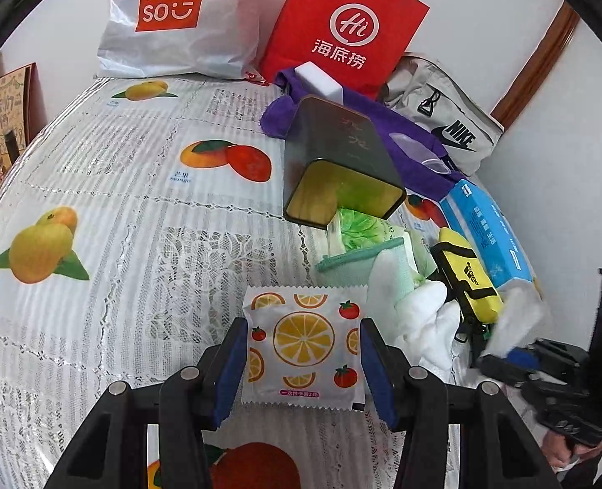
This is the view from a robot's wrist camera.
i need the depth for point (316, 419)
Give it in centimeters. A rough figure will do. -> The depth is 12 cm.
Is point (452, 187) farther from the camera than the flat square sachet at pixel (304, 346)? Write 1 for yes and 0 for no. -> 1
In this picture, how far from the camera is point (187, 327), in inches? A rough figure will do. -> Close to 5 in.
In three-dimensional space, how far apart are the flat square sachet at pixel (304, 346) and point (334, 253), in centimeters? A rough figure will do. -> My estimate is 8 cm.
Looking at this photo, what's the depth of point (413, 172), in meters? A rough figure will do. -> About 0.30 m from the camera.
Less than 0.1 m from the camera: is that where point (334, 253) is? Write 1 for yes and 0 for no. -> 0
